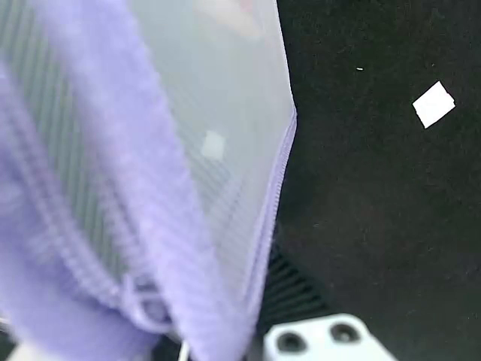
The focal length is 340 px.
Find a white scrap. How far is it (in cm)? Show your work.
Location: (434, 104)
Edges: (423, 93), (441, 117)
Apparent size = √((441 − 423)² + (117 − 93)²) = 30 px
Real size ≈ 2.1 cm
Distance = focal length × real size ÷ apparent size = 340 × 2.1 ÷ 30 = 23.8 cm
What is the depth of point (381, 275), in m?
0.274
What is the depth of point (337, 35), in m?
0.226
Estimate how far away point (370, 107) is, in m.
0.239
